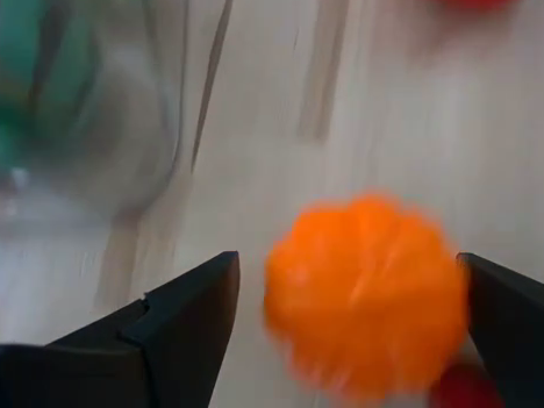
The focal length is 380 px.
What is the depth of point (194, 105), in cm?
13.4
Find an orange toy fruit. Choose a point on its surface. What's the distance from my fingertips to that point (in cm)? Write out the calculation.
Where the fingertips would meet: pixel (348, 268), depth ≈ 11.0 cm
Orange toy fruit: pixel (365, 298), depth ≈ 8.2 cm
Ahead = object depth − fingertip depth = 8.2 − 11.0 = -2.8 cm
Right of the fingertips ≈ 0.1 cm
Down from the fingertips ≈ 0.2 cm
Total distance = √(ahead² + right² + down²) = √((-2.8)² + 0.1² + 0.2²) = 2.8 cm
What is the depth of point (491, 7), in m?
0.125
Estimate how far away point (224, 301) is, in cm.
9.2
